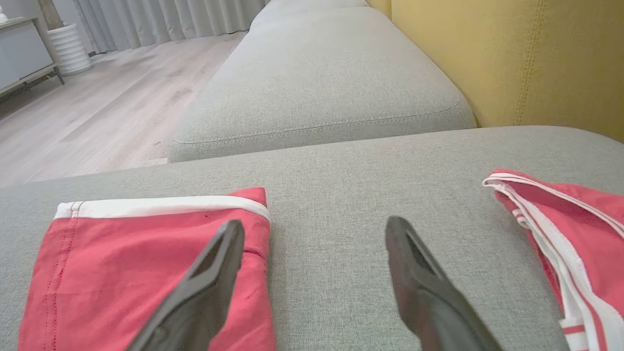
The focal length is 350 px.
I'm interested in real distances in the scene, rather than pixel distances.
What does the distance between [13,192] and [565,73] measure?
79.3cm

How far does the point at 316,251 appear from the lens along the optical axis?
27.2 centimetres

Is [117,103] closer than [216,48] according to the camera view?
Yes

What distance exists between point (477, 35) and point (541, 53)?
149mm

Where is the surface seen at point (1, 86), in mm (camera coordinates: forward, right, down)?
(2201, -1982, -571)

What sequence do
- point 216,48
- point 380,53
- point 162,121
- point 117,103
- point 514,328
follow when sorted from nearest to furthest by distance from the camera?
point 514,328 → point 380,53 → point 162,121 → point 117,103 → point 216,48

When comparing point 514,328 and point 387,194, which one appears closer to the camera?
point 514,328

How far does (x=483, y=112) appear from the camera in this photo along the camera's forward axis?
62.7cm

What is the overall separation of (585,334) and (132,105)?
7.273 ft

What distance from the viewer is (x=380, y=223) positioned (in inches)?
11.50

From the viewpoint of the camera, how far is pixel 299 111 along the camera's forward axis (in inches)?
24.43

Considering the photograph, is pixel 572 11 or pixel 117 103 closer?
pixel 572 11

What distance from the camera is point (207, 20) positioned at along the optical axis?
139.56 inches

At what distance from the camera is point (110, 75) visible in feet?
9.07

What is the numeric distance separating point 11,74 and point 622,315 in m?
3.11

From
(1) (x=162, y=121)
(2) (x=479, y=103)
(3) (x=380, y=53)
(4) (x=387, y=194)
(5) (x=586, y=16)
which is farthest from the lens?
(1) (x=162, y=121)

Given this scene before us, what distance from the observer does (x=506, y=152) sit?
0.38 meters

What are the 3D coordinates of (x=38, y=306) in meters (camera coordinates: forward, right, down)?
(0.215, -0.176, 0.084)

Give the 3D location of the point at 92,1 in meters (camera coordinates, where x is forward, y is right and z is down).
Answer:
(3.482, -2.153, -1.711)

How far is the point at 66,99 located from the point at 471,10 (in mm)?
2593

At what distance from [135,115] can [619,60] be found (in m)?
1.92

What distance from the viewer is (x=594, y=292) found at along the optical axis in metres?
0.19

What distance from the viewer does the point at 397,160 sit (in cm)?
38.7
